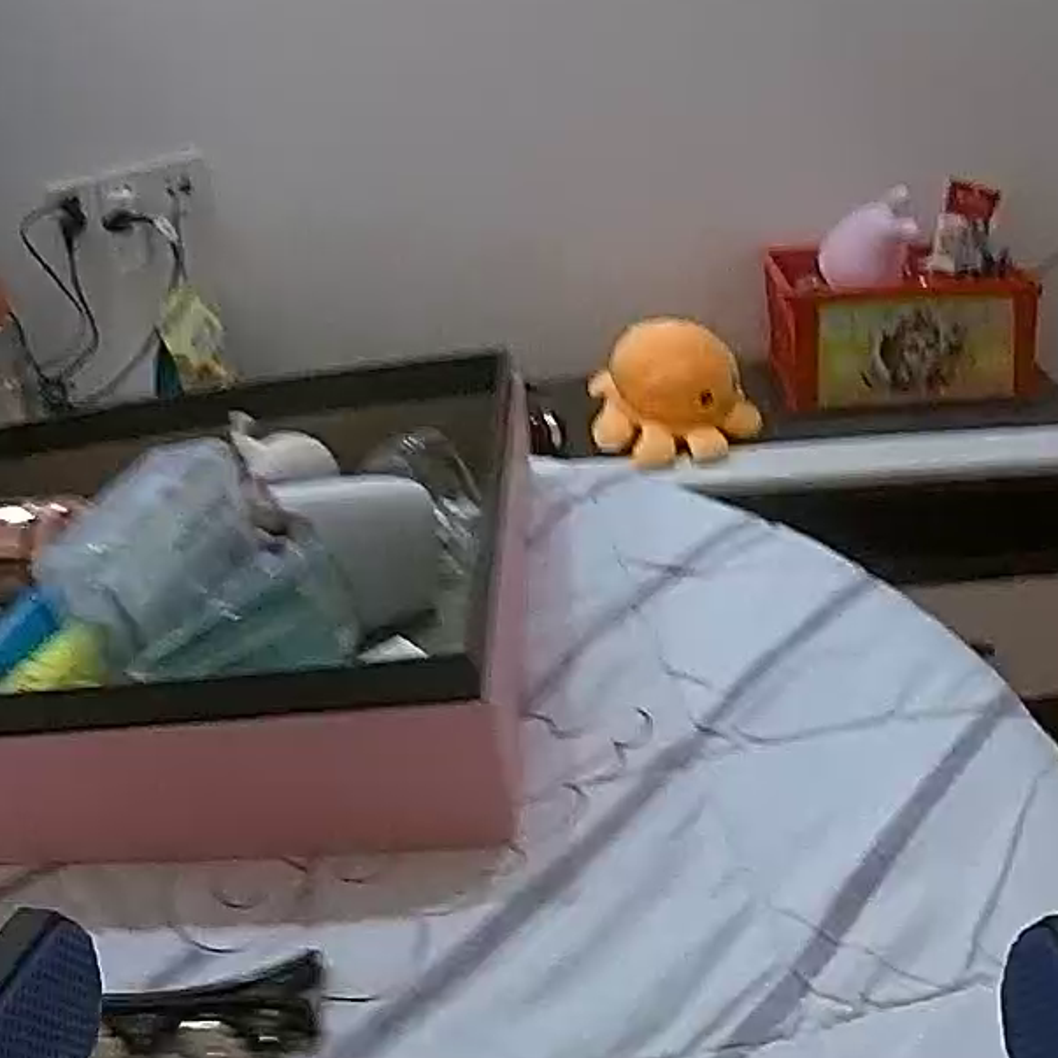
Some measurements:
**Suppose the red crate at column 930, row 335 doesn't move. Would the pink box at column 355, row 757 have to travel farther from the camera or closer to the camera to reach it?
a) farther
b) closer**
a

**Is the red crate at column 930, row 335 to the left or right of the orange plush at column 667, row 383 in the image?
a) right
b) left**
a

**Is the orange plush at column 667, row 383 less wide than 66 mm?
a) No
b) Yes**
a

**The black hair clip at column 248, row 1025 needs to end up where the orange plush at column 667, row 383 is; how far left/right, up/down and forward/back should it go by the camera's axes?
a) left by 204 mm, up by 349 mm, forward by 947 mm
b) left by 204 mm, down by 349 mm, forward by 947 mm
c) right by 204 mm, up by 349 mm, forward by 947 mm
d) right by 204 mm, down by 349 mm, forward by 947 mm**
c

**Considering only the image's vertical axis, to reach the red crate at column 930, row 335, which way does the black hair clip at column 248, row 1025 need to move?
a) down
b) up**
b

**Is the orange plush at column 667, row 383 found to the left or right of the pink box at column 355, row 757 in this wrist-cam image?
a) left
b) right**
b

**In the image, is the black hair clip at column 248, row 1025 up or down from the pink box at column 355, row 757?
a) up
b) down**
b

